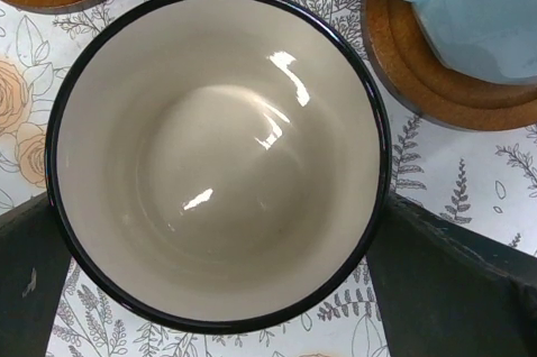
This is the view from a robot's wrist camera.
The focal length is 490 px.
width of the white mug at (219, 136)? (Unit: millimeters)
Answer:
Just about 89 mm.
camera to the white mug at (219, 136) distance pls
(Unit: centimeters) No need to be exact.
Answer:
That's 15 cm.
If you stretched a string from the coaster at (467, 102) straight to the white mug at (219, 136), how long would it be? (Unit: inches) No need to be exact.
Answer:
They're about 5 in apart.
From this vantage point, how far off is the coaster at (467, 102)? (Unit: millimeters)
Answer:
Around 216 mm.
